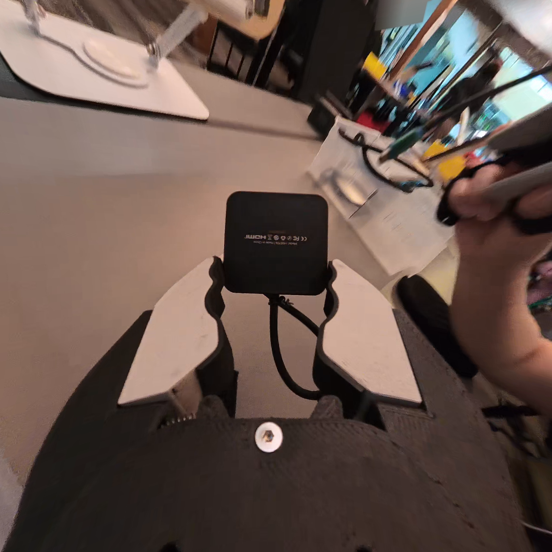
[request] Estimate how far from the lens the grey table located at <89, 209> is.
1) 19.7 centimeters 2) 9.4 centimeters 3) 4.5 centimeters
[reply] 1) 19.7 centimeters
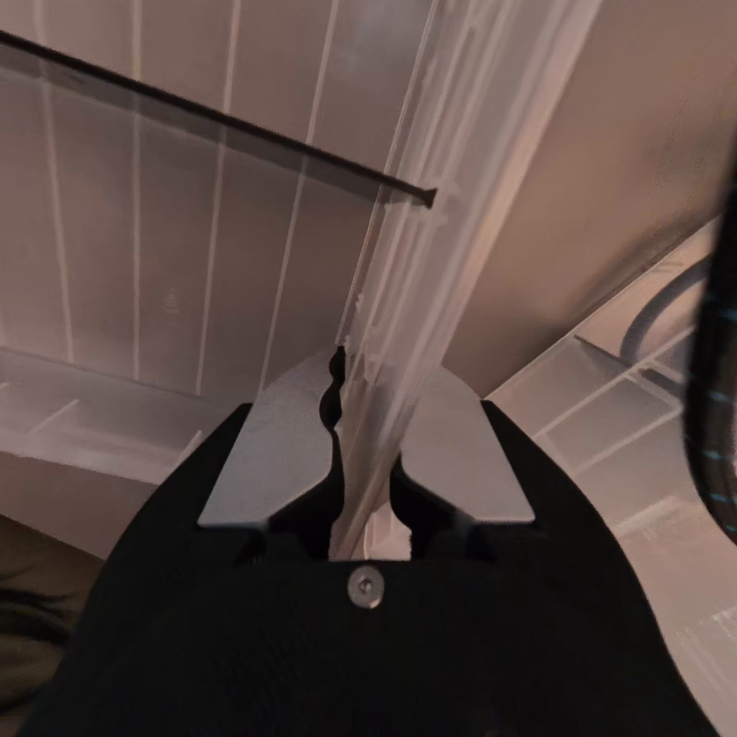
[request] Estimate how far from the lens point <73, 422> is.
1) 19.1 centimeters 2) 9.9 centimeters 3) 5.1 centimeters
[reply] 1) 19.1 centimeters
